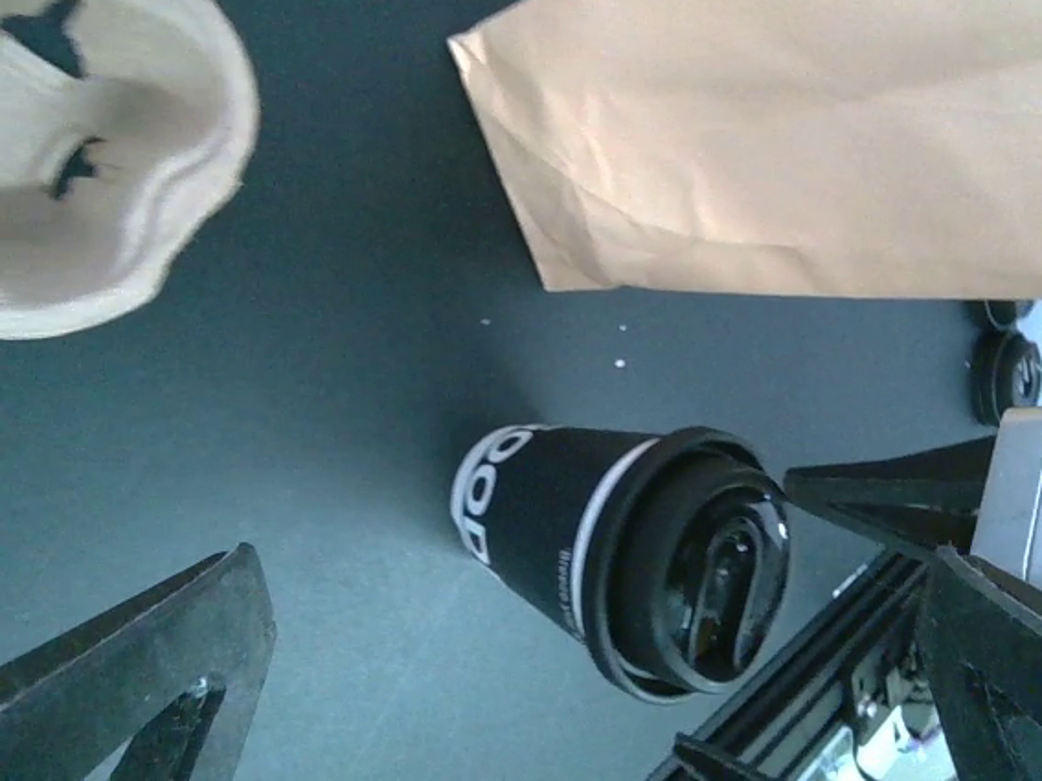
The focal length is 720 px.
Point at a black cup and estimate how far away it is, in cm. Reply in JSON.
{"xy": [644, 541], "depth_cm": 21.0}
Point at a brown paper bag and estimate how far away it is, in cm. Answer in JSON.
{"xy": [791, 96], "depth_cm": 19.7}
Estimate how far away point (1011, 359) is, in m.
0.618
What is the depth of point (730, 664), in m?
0.226
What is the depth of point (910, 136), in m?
0.183
